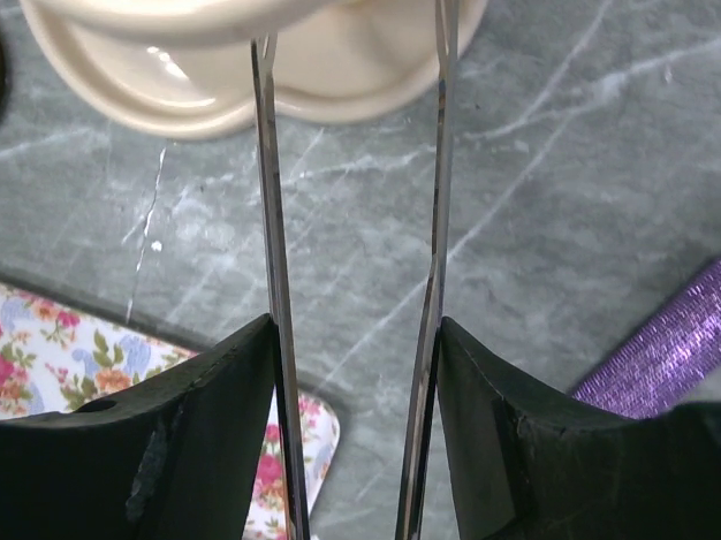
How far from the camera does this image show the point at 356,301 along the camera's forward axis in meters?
0.289

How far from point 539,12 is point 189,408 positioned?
25.9cm

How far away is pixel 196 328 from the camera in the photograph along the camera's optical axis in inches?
11.93

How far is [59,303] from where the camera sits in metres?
0.301

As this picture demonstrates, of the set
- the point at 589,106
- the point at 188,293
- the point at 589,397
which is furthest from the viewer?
the point at 188,293

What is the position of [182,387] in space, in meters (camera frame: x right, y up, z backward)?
(-0.034, -0.023, -0.088)

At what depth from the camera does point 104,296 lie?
0.303 m

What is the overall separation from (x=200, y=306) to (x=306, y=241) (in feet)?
0.278

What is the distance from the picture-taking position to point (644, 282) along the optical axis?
270mm

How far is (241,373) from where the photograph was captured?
0.110 m

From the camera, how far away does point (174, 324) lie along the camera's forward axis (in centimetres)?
30.4

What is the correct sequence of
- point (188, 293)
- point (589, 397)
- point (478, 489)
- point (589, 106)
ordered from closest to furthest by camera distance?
point (478, 489)
point (589, 106)
point (589, 397)
point (188, 293)

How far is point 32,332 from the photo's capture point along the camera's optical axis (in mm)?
311

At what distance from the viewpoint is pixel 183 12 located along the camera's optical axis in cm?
10.9

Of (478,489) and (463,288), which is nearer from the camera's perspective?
(478,489)

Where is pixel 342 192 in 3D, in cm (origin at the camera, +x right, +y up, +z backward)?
(-1.1, 4.6, -27.2)

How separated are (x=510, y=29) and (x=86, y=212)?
0.275m

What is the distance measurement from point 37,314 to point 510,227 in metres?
0.315

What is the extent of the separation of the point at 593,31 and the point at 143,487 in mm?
282

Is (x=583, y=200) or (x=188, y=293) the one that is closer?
(x=583, y=200)

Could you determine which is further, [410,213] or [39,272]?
[39,272]

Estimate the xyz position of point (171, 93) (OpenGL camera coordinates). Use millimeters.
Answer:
(-107, 99, -256)

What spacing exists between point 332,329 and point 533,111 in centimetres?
17.8
